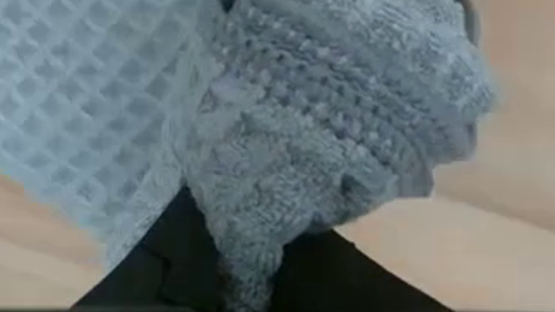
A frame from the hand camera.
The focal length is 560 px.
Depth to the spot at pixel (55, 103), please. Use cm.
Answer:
13.7 centimetres
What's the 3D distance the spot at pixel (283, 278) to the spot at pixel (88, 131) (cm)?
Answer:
8.3 centimetres
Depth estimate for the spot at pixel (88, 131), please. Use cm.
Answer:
13.9 centimetres
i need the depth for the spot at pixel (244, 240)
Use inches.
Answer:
3.2 inches
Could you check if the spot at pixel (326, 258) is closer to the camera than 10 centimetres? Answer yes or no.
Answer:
yes
